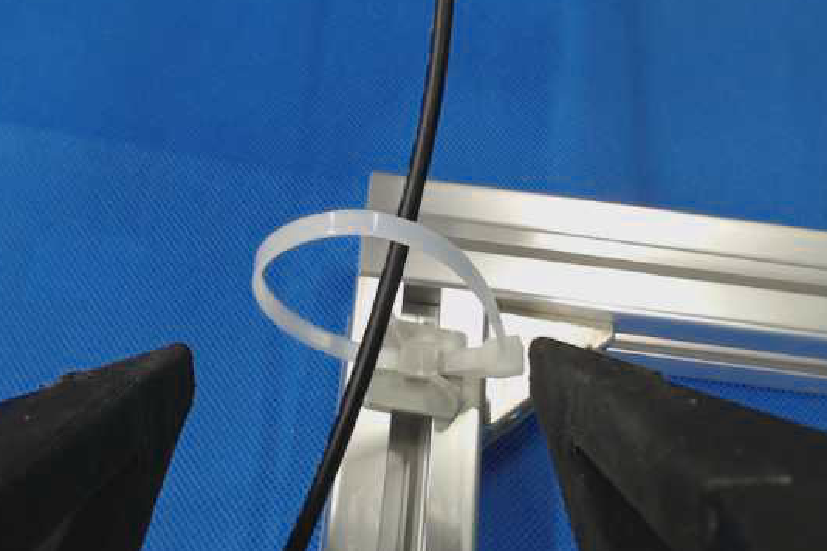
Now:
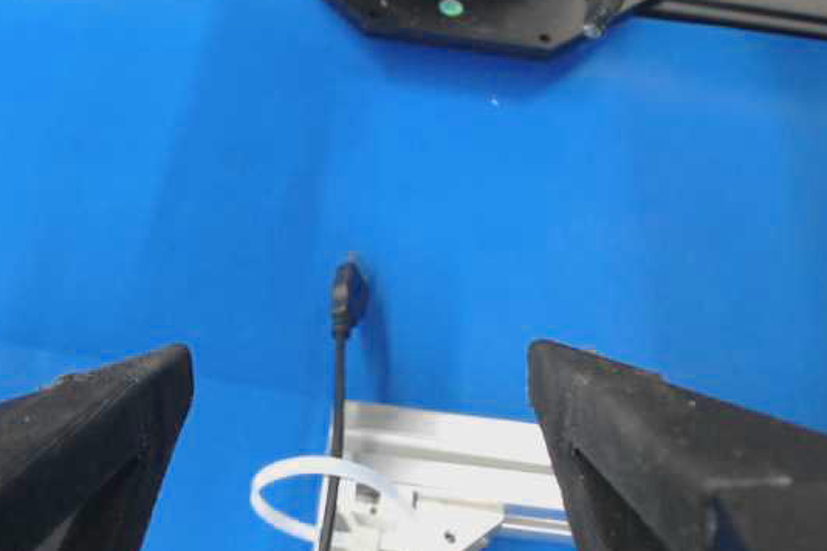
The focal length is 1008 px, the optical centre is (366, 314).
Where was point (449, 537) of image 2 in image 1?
hidden
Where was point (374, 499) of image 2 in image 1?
[428, 309]
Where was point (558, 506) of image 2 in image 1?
[693, 317]
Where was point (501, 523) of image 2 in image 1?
[606, 345]
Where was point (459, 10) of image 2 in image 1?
out of view
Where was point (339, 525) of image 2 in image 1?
[382, 339]
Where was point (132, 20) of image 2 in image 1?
out of view
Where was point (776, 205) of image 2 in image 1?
out of view
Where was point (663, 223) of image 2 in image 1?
out of view
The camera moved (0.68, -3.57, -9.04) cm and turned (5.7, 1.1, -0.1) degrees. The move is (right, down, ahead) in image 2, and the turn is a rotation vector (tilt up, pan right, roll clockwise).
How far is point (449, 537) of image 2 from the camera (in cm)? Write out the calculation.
Match in image 1: hidden, so can't triangulate
Estimated depth ≈ 30.0 cm
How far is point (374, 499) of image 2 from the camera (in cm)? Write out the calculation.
Match in image 1: (428, 309)
Lens distortion: small
Corrected for the turn = (428, 309) rotated by (-5.7, -1.1, 0.1) degrees = (409, 410)
Shift in y = 410 - 499 = -89 px
Pixels from centre = 410 - 314 = 96 px
Depth = (focal length * move down - pixels from centre * move ahead) / shift = (1008 * (-3.57) - 96 * (-9.04)) / (-89) = (-3598.56 - (-867.84)) / (-89) = -2730.72 / (-89) = 30.7 cm
